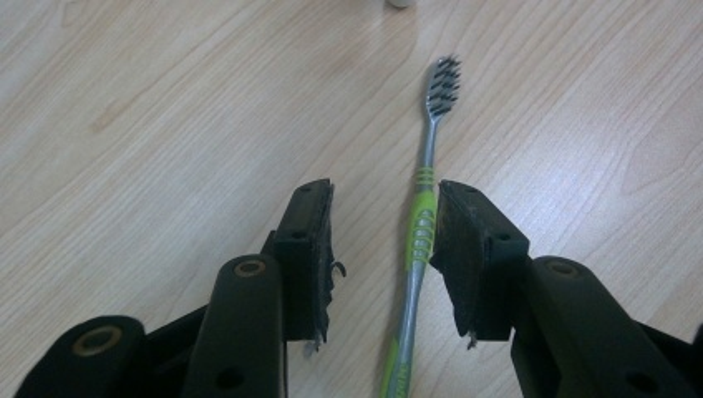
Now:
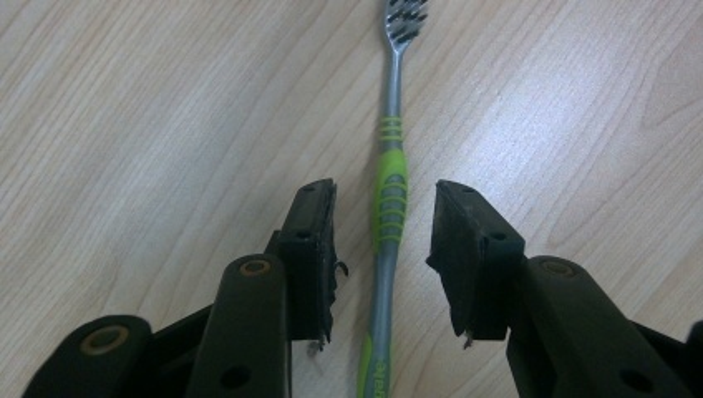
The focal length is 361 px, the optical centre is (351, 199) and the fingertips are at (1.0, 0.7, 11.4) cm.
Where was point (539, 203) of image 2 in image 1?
[540, 245]
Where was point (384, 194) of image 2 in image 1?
[417, 224]
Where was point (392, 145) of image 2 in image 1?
[425, 187]
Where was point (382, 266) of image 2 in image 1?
[410, 282]
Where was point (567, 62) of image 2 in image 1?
[562, 139]
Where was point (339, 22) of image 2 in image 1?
[391, 97]
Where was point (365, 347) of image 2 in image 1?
[391, 351]
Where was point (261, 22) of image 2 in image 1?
[335, 92]
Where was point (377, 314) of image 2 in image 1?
[403, 323]
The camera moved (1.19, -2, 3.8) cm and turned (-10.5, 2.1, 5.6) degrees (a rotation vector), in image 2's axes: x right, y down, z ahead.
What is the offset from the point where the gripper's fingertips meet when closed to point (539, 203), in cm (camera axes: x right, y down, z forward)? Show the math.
Same point in image 1: (540, 245)
Lens distortion: small
Without the rotation = (540, 245) rotated by (10.5, -2.1, -5.6) degrees = (523, 161)
Shift in y = 161 - 203 = -42 px
Pixels from centre = 161 - 199 = -38 px
Depth = (focal length · move down - pixels from centre · move ahead) / shift = (361 · (-2) - (-38) · 3.8) / (-42) = (-722 - (-144.4)) / (-42) = -577.6 / (-42) = 13.8 cm
Right of the camera = (x - centre x) · depth / focal length = (539 - 351) · 13.8 / 361 = 7.2 cm
Down from the camera = (y - centre y) · depth / focal length = (203 - 199) · 13.8 / 361 = 0.2 cm
From the fingertips = (right, down, depth) - fingertips = (7.2, 0.2, 13.8) - (1.0, 0.7, 11.4) = (6.2, -0.5, 2.4) cm
If I closed now, would that point be between the fingertips? no
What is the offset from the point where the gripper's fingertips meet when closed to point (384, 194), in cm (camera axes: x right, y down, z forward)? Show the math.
Same point in image 1: (417, 224)
Lens distortion: small
Without the rotation = (417, 224) rotated by (10.5, -2.1, -5.6) degrees = (403, 152)
Shift in y = 152 - 194 = -42 px
Pixels from centre = 152 - 199 = -47 px
Depth = (focal length · move down - pixels from centre · move ahead) / shift = (361 · (-2) - (-47) · 3.8) / (-42) = (-722 - (-178.6)) / (-42) = -543.4 / (-42) = 12.9 cm
Right of the camera = (x - centre x) · depth / focal length = (384 - 351) · 12.9 / 361 = 1.2 cm
Down from the camera = (y - centre y) · depth / focal length = (194 - 199) · 12.9 / 361 = -0.2 cm
From the fingertips = (right, down, depth) - fingertips = (1.2, -0.2, 12.9) - (1.0, 0.7, 11.4) = (0.2, -0.9, 1.5) cm
If I closed now, would that point be between the fingertips? no
